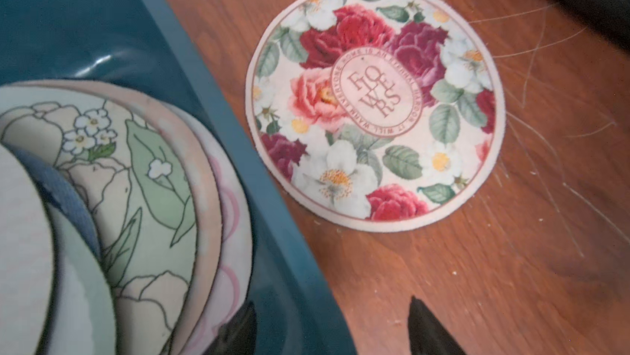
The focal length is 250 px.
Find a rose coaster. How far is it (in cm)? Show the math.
Pixel: (375, 102)
Edge pixels: (296, 1), (455, 209)
Span in the image = √((455 - 296)² + (209 - 1)²) = 262 px
Physical span ≈ 18.7 cm
Depth = focal length × physical span / span in the image = 250 × 18.7 / 262 = 17.8 cm
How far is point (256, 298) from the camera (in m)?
0.14
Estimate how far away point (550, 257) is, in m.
0.16
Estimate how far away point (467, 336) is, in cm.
14.5
